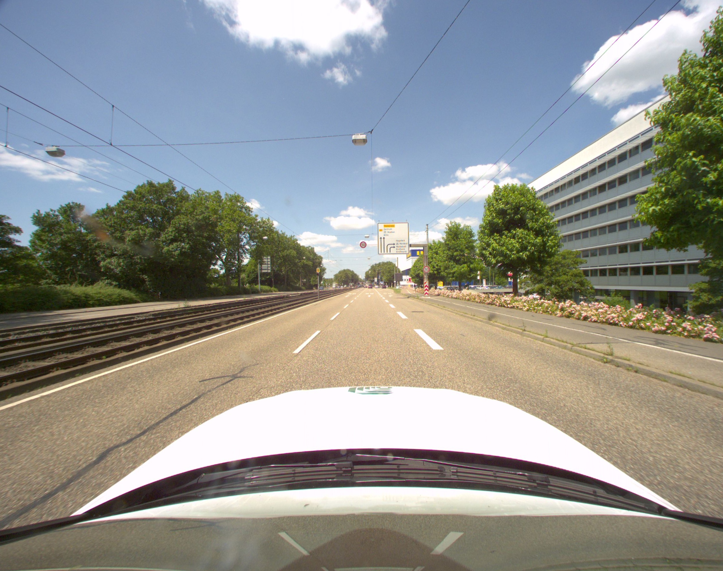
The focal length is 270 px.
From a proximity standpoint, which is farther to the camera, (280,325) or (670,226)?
(280,325)

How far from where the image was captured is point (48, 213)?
82.4 ft

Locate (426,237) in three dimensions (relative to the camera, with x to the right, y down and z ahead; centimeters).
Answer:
(1023, -771, 4593)

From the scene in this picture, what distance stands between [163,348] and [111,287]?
2833 cm

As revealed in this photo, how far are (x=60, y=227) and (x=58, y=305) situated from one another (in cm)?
1279

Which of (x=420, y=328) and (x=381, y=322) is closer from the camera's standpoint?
(x=420, y=328)

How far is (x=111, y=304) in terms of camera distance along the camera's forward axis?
911 inches

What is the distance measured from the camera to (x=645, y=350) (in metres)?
5.63

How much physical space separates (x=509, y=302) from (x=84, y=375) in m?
16.7

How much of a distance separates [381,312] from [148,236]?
25.1m

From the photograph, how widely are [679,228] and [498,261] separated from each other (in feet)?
31.7

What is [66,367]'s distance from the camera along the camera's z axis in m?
5.56

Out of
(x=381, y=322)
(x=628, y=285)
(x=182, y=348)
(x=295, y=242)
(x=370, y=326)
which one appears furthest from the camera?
(x=295, y=242)

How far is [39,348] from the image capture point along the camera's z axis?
7.59 meters

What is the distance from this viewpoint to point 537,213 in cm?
1645

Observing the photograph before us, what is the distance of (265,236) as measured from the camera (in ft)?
155

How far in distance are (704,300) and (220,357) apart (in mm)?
26523

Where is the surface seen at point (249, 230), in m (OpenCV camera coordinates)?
(-20.01, -9.00, 46.18)

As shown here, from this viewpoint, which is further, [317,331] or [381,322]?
[381,322]

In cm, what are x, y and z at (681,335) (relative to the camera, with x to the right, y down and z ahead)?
(817, 132, 703)

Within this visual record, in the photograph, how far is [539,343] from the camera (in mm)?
7054

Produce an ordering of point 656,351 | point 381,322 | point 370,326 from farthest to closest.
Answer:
1. point 381,322
2. point 370,326
3. point 656,351

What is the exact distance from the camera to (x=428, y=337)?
314 inches
